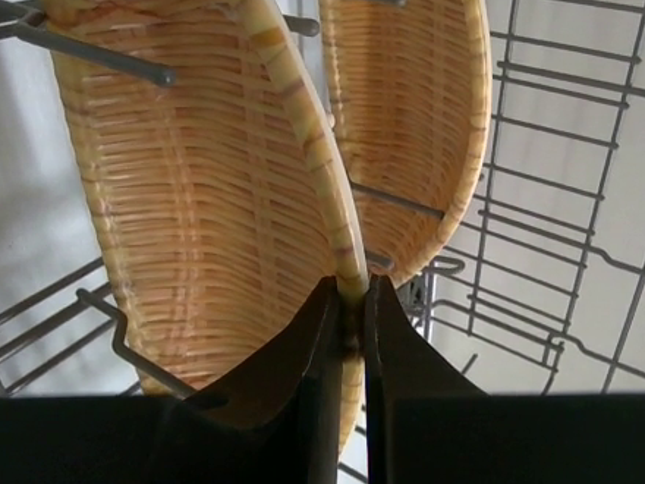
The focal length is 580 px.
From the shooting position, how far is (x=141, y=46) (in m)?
0.154

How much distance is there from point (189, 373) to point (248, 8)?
0.435ft

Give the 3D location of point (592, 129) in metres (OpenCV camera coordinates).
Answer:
(0.234, -0.097, 0.477)

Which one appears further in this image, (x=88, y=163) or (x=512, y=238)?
(x=512, y=238)

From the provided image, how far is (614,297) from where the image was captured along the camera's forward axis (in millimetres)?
558

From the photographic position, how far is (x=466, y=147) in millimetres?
233

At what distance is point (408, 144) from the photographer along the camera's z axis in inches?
10.46

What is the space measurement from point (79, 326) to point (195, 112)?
0.133m

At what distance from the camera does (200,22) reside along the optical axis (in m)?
0.142

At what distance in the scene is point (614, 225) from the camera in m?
0.515

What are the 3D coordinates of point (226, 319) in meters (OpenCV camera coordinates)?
(-0.030, 0.025, 0.191)

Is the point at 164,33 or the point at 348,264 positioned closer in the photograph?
the point at 348,264

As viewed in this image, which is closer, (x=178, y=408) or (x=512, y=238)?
(x=178, y=408)

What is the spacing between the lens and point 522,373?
69.9 cm

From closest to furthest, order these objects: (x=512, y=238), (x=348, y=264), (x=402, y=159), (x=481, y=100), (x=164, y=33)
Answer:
(x=348, y=264) → (x=164, y=33) → (x=481, y=100) → (x=402, y=159) → (x=512, y=238)

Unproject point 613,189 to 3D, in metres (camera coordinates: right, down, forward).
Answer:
(0.262, -0.046, 0.497)

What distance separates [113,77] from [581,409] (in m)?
0.159

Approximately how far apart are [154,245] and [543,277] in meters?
0.496

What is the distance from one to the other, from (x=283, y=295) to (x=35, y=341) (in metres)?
0.121

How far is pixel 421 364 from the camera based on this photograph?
8.7cm

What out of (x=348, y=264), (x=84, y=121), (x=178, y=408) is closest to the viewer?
(x=178, y=408)

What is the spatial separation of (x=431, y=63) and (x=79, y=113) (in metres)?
0.136

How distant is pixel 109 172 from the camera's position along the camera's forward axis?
17.9cm
